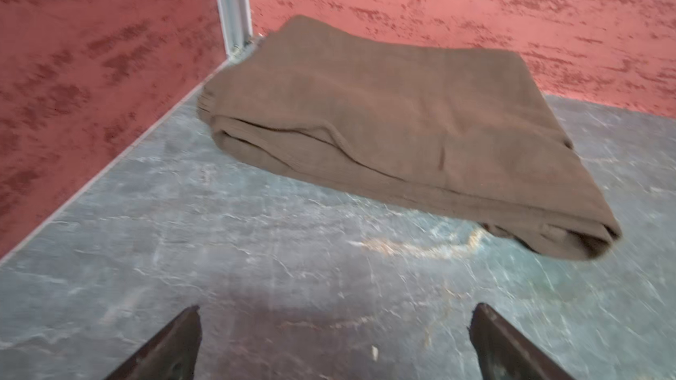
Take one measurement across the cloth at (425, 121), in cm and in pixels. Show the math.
Real size ≈ 32.1 cm
Opposite edges: (236, 65), (586, 170)
Size in pixels = √((586 − 236)² + (170 − 65)²) = 365 px
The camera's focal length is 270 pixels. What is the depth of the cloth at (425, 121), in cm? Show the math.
Depth = focal length × real size / size in pixels = 270 × 32.1 / 365 = 23.7 cm
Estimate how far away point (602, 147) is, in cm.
31.5
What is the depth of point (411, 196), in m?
0.22
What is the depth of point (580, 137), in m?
0.33
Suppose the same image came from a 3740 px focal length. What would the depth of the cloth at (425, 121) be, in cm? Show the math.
Depth = focal length × real size / size in pixels = 3740 × 32.1 / 365 = 328.9 cm
